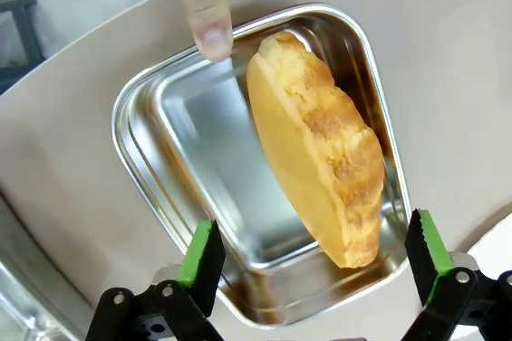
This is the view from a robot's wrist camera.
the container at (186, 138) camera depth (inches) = 7.5
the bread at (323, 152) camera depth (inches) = 5.8
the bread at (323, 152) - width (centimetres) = 5.3
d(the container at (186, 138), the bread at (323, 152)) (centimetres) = 8.9
